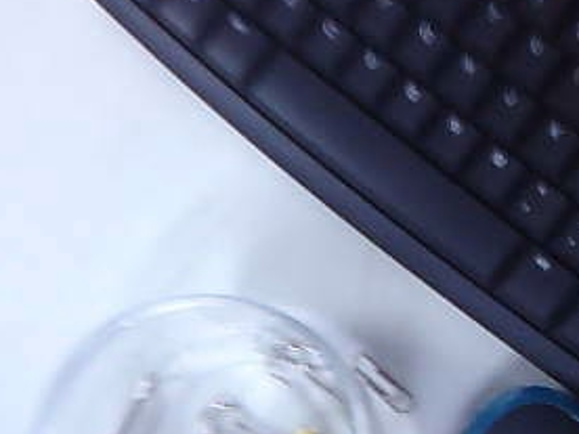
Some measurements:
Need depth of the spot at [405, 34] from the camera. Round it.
34 cm
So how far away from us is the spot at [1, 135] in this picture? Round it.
39 cm
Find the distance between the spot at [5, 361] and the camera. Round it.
36 cm
